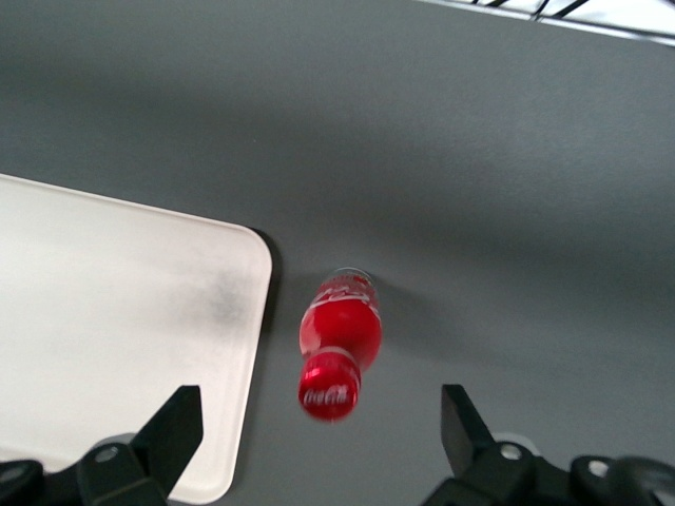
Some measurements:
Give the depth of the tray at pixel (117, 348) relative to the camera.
around 372mm
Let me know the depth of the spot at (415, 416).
around 369mm
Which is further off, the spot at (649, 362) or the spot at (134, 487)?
the spot at (649, 362)
